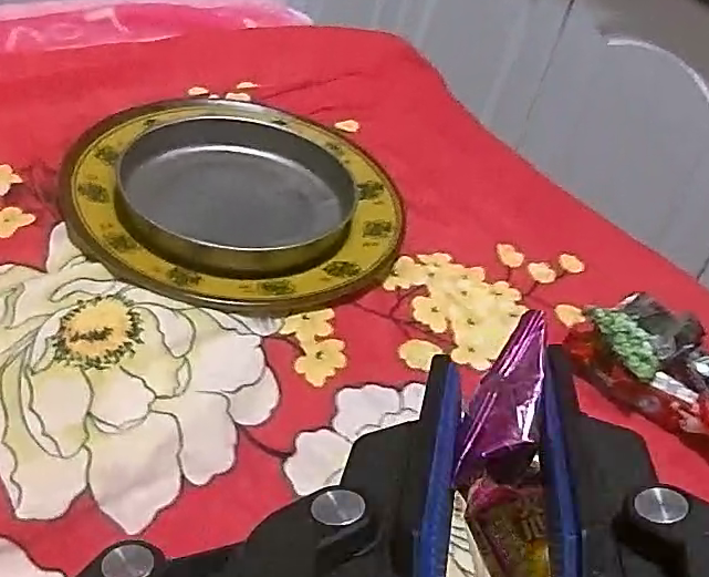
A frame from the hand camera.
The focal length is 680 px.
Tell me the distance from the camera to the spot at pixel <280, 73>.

49.5 cm

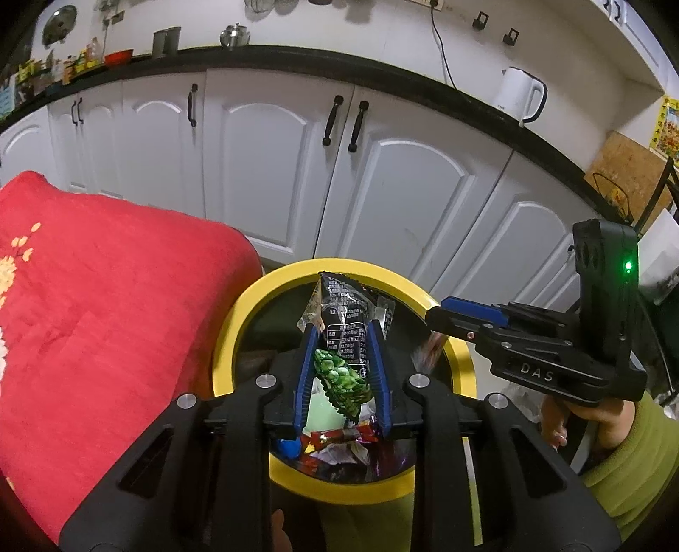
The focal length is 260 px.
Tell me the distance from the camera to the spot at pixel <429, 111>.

45.9 cm

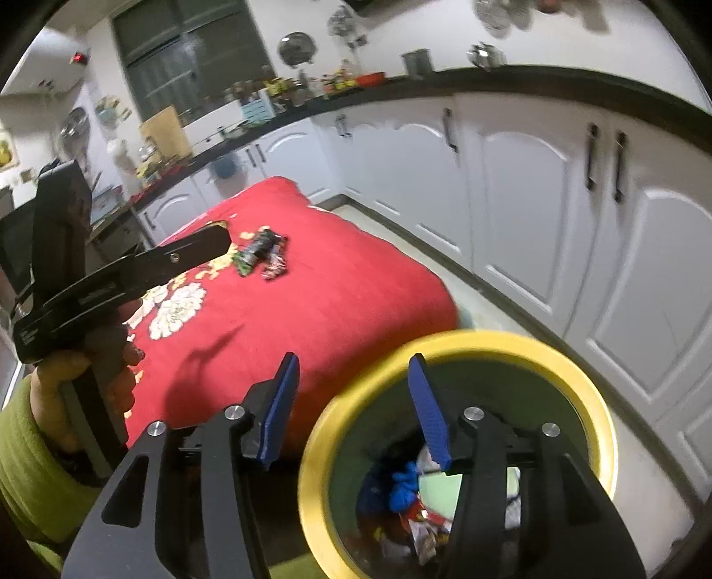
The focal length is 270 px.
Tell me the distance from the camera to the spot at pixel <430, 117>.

62.9 cm

